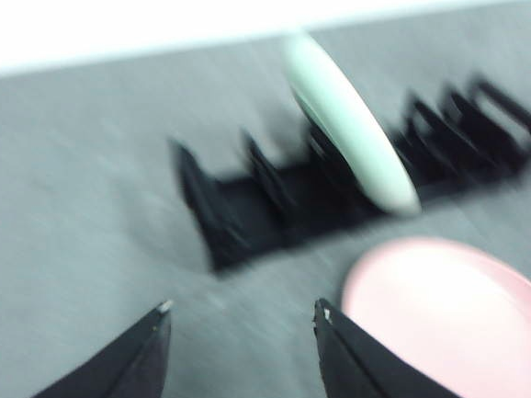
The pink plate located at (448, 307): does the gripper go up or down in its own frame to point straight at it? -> down
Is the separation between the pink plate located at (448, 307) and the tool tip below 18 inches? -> yes
